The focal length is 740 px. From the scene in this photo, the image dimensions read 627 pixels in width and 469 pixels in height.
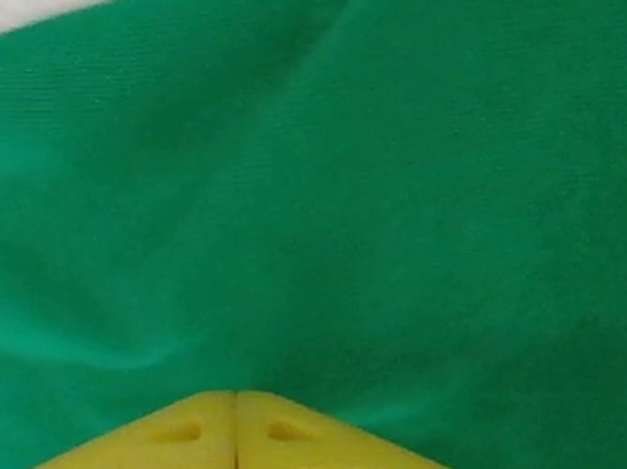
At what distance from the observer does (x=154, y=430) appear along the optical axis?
8.0 centimetres

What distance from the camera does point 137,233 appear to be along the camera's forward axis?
10.8 centimetres

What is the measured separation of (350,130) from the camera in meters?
0.090

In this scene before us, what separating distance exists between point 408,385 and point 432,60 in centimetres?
4.3

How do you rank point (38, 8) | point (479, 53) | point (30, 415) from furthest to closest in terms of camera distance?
point (30, 415) > point (38, 8) > point (479, 53)

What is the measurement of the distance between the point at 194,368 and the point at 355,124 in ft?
0.148

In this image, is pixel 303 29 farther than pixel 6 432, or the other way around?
pixel 6 432

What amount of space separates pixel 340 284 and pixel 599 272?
0.031 meters

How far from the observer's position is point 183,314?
4.24 inches

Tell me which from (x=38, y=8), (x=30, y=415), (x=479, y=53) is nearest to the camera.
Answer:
(x=479, y=53)

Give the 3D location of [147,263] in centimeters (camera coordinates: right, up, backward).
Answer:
(-2.5, -0.4, -10.9)

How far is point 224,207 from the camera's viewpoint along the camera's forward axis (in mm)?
101

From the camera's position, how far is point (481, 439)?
10.4 centimetres

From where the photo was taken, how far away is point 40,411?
0.128 metres

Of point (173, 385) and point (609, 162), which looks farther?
point (173, 385)

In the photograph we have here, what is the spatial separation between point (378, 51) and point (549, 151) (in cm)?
2.2

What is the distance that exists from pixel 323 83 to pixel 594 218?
35mm

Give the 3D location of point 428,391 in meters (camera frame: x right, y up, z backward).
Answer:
(0.015, -0.020, -0.102)

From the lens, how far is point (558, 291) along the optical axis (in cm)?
9.2

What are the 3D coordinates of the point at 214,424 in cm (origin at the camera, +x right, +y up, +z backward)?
(-1.1, -2.0, -8.2)

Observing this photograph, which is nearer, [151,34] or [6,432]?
[151,34]

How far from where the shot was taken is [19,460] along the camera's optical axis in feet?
0.439

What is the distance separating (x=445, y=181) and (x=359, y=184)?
0.010 metres
